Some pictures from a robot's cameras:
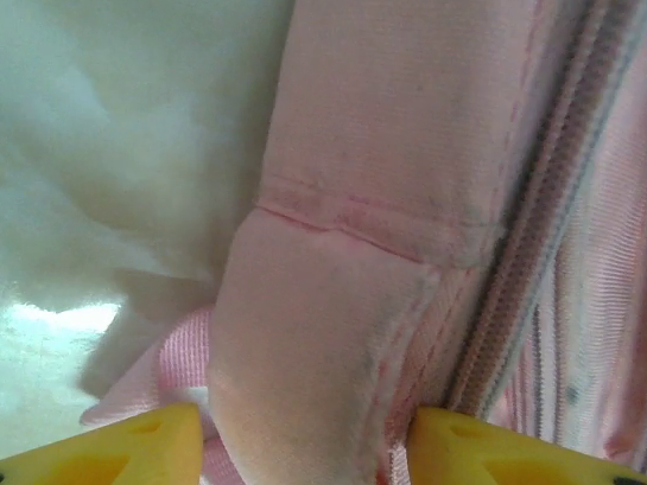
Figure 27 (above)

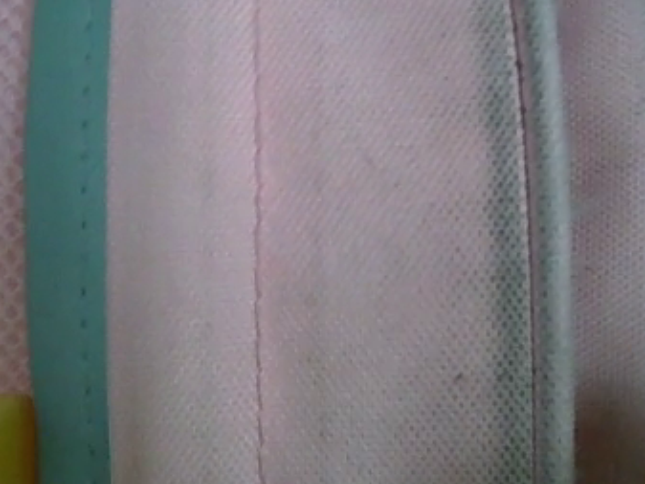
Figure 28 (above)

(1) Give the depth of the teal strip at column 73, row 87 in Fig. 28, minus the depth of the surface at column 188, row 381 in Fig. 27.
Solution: -2.2 centimeters
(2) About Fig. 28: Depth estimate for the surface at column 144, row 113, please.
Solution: 8.9 centimeters
